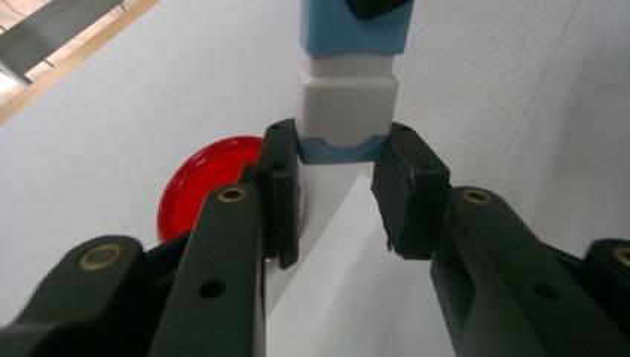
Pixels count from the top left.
Seen from the camera, which is farther off, the point at x=195, y=39 or the point at x=306, y=31?
Ranking the point at x=195, y=39 and the point at x=306, y=31 by depth, the farther comes out as the point at x=195, y=39.

Depth reading at the small blue-and-white block seen at x=345, y=103?
The small blue-and-white block seen at x=345, y=103 has a depth from the camera of 3.9 inches.

dist the small blue-and-white block seen at x=345, y=103 to the point at x=195, y=39?
The vector from the small blue-and-white block seen at x=345, y=103 to the point at x=195, y=39 has a length of 9.7 inches.

Compare the point at x=61, y=39 with the point at x=391, y=171: which one is closer to the camera?
When the point at x=61, y=39 and the point at x=391, y=171 are compared by distance to the camera, the closer is the point at x=391, y=171.

